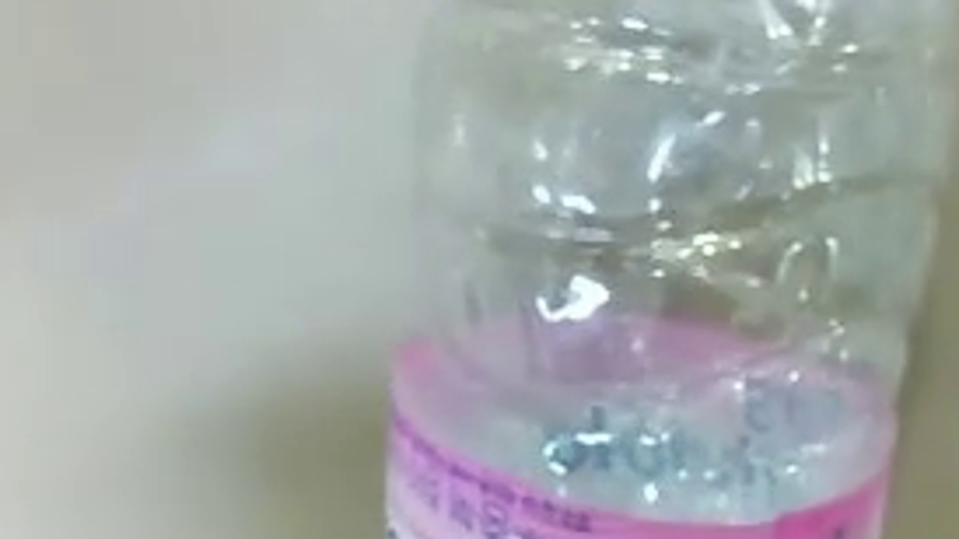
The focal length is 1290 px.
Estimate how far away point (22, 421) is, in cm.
17.2
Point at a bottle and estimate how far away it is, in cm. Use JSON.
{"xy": [684, 103], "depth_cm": 10.7}
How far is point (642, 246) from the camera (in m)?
0.109
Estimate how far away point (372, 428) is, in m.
0.167
